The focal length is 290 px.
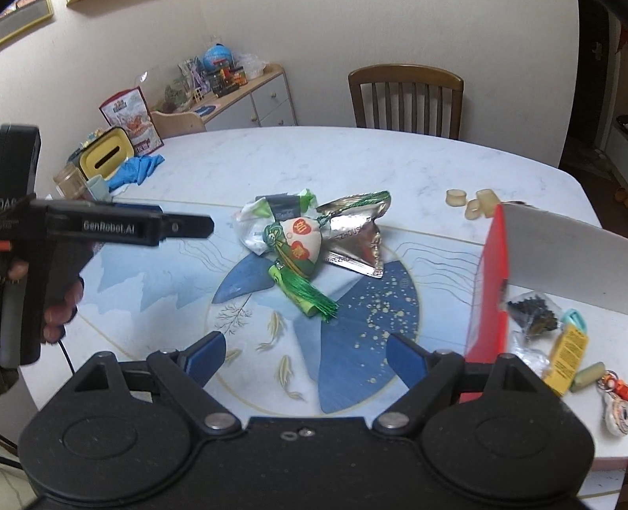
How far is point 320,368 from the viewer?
270mm

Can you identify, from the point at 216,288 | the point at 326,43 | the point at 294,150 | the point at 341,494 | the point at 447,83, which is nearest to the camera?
the point at 341,494

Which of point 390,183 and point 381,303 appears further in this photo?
point 390,183

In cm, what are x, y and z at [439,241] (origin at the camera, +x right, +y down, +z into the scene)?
(16.0, -1.8, 35.2)

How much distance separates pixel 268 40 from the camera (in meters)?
1.04

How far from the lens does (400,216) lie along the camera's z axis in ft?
1.30

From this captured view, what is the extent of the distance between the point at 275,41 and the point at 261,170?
933mm

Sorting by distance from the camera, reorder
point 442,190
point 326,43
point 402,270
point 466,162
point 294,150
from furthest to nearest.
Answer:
point 326,43 > point 294,150 > point 466,162 > point 442,190 > point 402,270

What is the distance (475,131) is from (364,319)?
115.0 centimetres

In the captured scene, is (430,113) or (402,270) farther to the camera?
(430,113)

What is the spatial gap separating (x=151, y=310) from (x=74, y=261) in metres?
0.20

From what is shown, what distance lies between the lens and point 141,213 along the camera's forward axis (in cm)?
16.8

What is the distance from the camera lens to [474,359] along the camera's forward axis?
0.653ft

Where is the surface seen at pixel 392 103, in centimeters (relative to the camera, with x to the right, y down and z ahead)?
(32.5, -62.9, 106.6)

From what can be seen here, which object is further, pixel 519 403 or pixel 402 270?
pixel 402 270

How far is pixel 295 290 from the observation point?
1.037 ft

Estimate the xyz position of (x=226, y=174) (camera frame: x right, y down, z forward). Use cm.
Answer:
(-17.7, -16.5, 56.4)

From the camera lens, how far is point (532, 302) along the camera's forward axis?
0.24m

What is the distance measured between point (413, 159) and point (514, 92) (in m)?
0.86

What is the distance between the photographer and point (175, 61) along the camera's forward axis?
3.057 ft

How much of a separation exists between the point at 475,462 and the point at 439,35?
124.6 centimetres

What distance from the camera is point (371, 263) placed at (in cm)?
33.8

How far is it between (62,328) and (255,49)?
4.479ft
